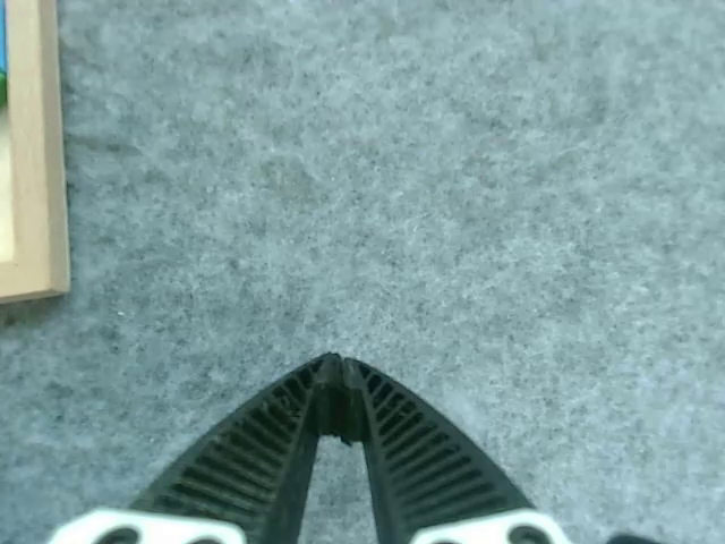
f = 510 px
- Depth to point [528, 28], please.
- 14.9 centimeters
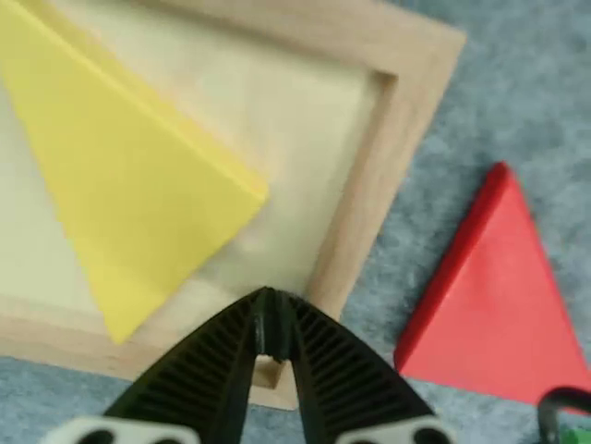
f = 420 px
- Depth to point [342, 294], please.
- 11.5 centimeters
